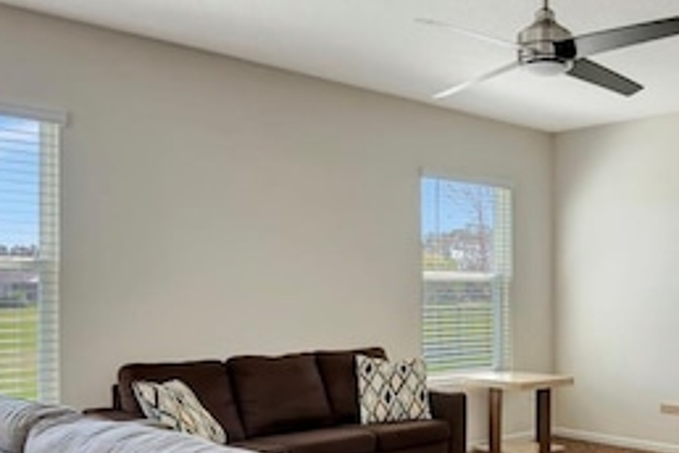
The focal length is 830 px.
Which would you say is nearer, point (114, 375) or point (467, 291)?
point (114, 375)

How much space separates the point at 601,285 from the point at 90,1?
161 inches

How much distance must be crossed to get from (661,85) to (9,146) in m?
3.71

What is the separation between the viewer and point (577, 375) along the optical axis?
6545mm

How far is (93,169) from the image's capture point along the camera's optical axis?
4.66m

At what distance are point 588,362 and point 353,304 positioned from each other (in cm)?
217

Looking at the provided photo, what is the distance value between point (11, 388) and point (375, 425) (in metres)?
1.84

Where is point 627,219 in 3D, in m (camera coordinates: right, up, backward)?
(2.24, 0.06, -6.24)

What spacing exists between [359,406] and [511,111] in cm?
253

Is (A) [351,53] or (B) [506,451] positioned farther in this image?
(B) [506,451]

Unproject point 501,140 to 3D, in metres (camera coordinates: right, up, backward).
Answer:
(1.29, 0.67, -6.52)

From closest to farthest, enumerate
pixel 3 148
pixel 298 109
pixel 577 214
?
pixel 3 148 → pixel 298 109 → pixel 577 214

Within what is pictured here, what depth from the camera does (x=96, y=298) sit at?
4602 millimetres

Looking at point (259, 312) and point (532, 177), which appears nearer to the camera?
point (259, 312)

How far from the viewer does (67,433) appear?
2067 millimetres

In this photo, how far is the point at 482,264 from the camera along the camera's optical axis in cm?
639

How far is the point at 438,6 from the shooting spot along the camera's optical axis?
4.05 m

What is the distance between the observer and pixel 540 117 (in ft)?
20.6

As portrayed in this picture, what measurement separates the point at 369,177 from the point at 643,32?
9.37 ft

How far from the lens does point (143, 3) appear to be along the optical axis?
4310mm

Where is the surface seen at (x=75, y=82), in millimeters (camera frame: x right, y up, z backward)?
(-1276, 698, -4654)

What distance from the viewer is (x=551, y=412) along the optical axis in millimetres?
6319

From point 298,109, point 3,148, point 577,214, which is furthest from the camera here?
point 577,214
